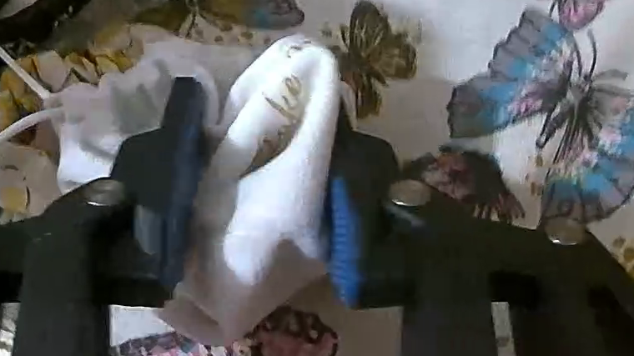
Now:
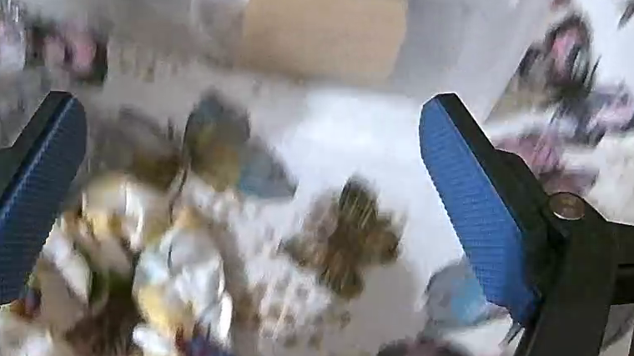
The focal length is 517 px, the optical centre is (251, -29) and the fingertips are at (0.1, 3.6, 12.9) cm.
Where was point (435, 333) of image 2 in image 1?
[461, 142]
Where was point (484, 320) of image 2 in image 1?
[512, 121]
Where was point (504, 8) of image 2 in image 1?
out of view
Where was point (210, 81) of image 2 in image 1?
out of view
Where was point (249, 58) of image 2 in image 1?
out of view
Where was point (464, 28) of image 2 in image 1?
out of view
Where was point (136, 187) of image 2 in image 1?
[145, 31]
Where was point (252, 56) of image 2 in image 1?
out of view
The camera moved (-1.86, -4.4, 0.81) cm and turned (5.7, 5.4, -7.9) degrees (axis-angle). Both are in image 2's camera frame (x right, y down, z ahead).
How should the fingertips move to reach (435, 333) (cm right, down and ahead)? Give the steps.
In image 1: (461, 142)
Lens distortion: too large to triangulate
Depth ~ 12.5 cm
Right of the camera ~ 5.8 cm
Down from the camera ~ 11.4 cm
Offset = (right, down, depth) - fingertips = (5.8, 11.4, 12.5) - (0.1, 3.6, 12.9) = (5.7, 7.8, -0.4) cm
Would the fingertips close on that exact spot? no
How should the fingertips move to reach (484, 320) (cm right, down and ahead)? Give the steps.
In image 1: (512, 121)
Lens distortion: too large to triangulate
Depth ~ 12.3 cm
Right of the camera ~ 7.4 cm
Down from the camera ~ 11.0 cm
Offset = (right, down, depth) - fingertips = (7.4, 11.0, 12.3) - (0.1, 3.6, 12.9) = (7.3, 7.4, -0.6) cm
Would the fingertips close on that exact spot? no
